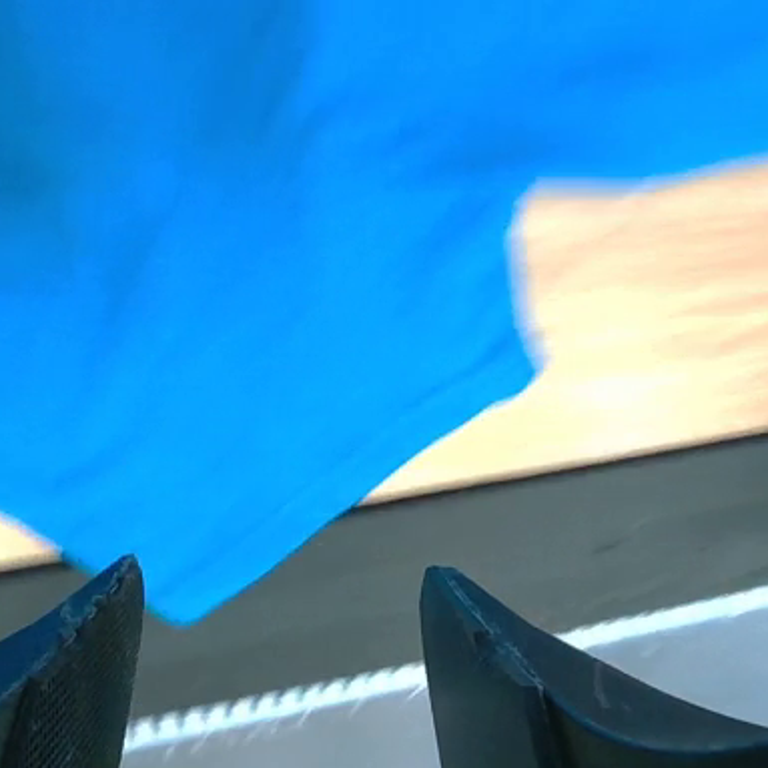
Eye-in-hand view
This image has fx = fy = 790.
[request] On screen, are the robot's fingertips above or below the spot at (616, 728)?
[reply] above
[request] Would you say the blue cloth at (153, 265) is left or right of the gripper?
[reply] left
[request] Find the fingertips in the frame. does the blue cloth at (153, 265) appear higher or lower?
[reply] higher
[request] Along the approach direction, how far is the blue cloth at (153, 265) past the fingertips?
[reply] roughly 0.094 m
